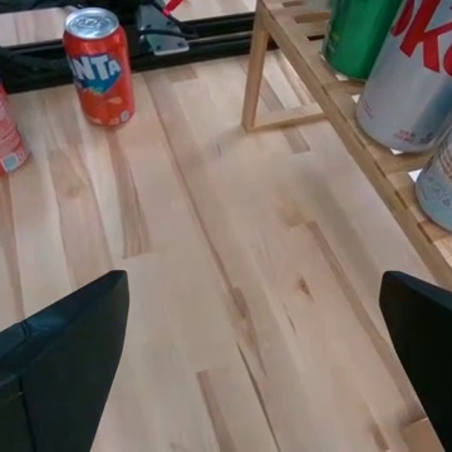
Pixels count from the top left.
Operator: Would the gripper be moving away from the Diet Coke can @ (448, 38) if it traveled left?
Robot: Yes.
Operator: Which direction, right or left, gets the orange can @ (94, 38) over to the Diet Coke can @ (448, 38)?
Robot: Right.
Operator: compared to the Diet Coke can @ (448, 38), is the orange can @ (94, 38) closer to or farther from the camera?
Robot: Farther.
